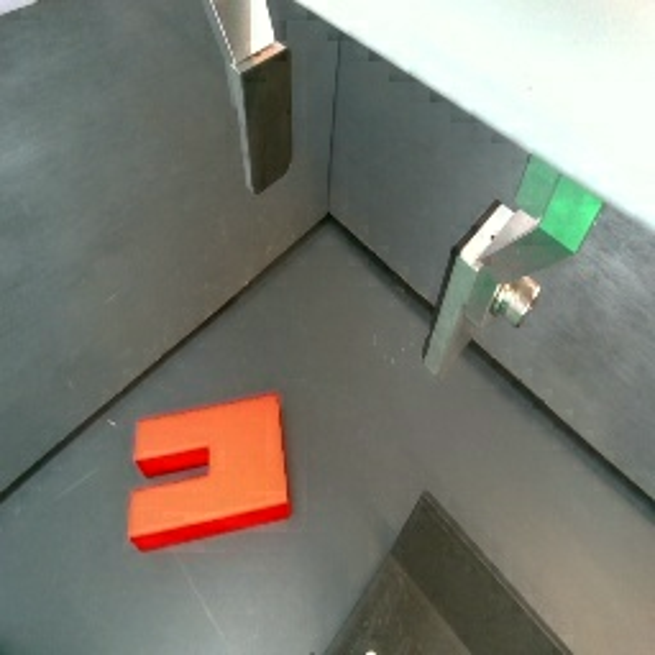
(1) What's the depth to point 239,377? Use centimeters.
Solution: ~32.9 cm
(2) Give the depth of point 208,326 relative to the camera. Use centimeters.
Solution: ~35.2 cm
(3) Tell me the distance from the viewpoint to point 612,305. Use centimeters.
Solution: ~28.7 cm
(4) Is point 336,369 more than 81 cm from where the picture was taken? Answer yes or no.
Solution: No
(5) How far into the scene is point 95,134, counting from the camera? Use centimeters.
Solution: ~29.7 cm
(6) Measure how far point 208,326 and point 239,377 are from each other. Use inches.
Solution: ~2.0 in
